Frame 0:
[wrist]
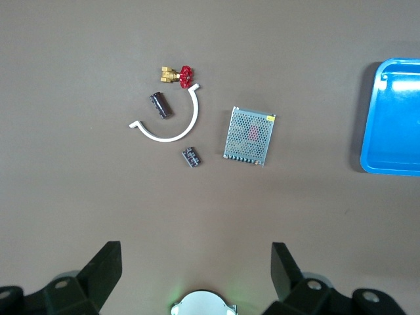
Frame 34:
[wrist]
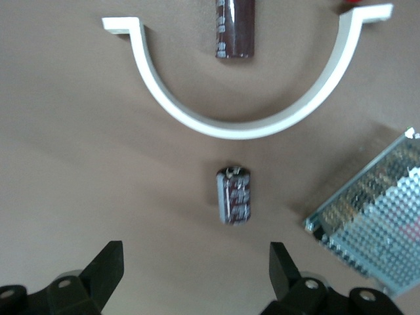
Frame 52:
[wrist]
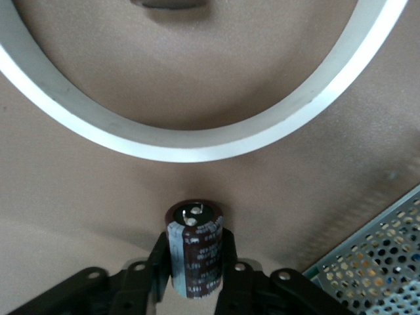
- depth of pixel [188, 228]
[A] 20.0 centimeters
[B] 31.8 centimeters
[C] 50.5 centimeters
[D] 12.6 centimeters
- [D]
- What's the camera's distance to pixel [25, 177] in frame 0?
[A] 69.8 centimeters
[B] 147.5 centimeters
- [A]
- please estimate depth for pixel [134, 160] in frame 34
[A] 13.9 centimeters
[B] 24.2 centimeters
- [B]
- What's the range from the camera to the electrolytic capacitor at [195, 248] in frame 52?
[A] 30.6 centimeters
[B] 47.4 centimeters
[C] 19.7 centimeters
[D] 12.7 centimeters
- [D]
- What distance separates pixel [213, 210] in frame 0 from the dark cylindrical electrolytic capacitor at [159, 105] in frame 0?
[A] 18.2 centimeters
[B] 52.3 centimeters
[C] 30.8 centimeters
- [C]
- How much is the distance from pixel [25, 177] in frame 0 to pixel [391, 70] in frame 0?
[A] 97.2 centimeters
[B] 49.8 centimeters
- [A]
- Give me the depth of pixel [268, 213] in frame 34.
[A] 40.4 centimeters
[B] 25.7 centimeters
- [B]
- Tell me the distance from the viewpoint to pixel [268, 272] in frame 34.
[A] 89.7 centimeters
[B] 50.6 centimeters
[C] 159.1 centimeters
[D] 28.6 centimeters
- [D]
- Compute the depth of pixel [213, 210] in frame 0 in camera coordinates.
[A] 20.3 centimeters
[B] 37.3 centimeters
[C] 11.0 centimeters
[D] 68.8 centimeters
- [D]
